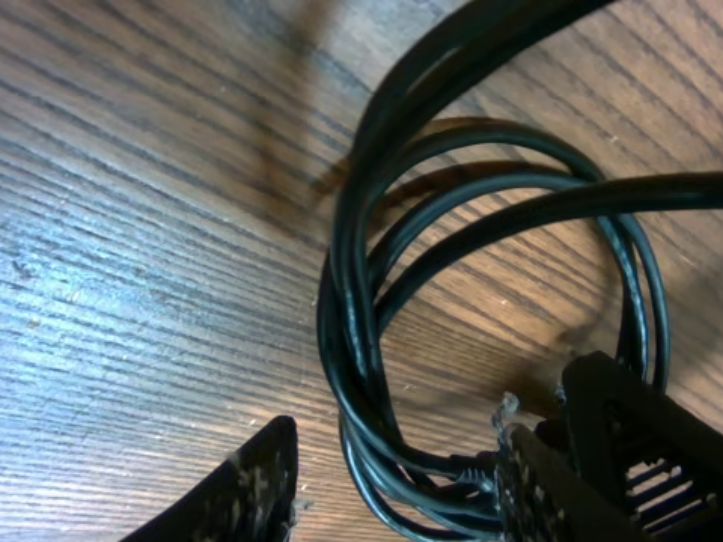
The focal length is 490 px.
Input: Tell me how far it is between the point at (x=231, y=86) and the point at (x=104, y=484).
A: 5.2 cm
B: 11.6 cm
C: 3.4 cm
D: 7.7 cm
Output: B
Input: Which is nearer to the camera, would you say: the point at (x=324, y=475) or the point at (x=231, y=86)?
A: the point at (x=231, y=86)
B: the point at (x=324, y=475)
Output: A
Input: The point at (x=481, y=106) is how far from the camera?
A: 11.6 cm
B: 17.6 cm
Output: A
Input: Estimate the camera's range to the point at (x=529, y=44).
A: 3.3 cm
B: 6.0 cm
C: 10.9 cm
Output: C
Input: How far would I have to move to get from the point at (x=380, y=450) to the point at (x=529, y=44) in a straight line?
A: 11.0 cm
B: 7.3 cm
Output: A
Input: How far from the point at (x=579, y=85) is the point at (x=481, y=106)?
A: 9.4 cm
B: 2.8 cm
C: 5.1 cm
Output: B
Input: Depth check: which is nearer the camera, the point at (x=579, y=85) or the point at (x=104, y=484)?
A: the point at (x=104, y=484)
B: the point at (x=579, y=85)
Output: B
